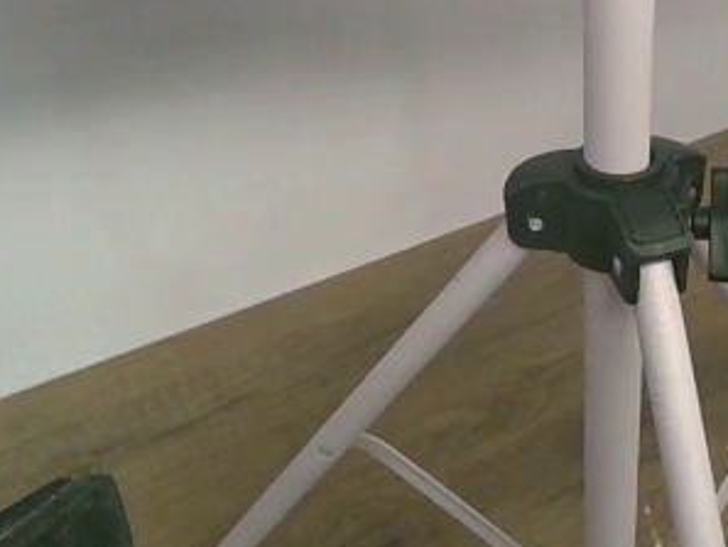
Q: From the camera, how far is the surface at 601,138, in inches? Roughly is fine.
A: 10in
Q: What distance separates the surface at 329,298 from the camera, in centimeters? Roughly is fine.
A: 69cm
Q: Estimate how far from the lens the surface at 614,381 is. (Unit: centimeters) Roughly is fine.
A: 31cm
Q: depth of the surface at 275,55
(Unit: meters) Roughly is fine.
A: 0.61m
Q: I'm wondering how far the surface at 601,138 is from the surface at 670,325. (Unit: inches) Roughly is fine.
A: 2in
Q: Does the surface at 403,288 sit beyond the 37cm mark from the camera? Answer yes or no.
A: Yes
